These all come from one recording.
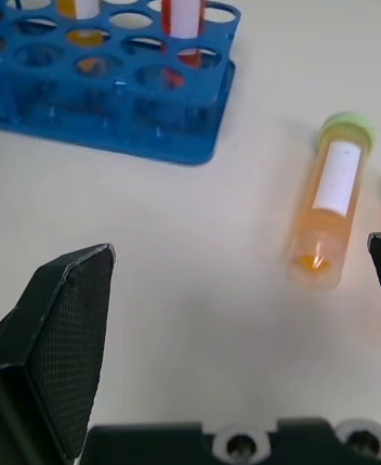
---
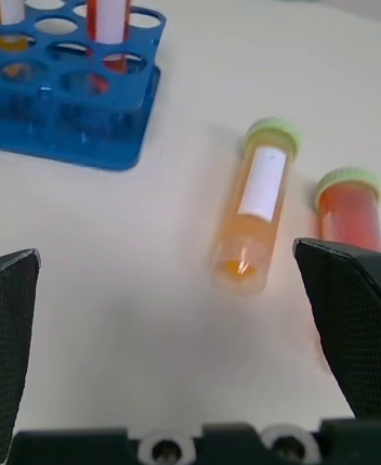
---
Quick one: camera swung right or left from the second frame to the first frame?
left
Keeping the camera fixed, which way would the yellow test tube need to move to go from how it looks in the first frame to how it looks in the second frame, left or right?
left
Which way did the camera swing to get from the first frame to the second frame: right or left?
right
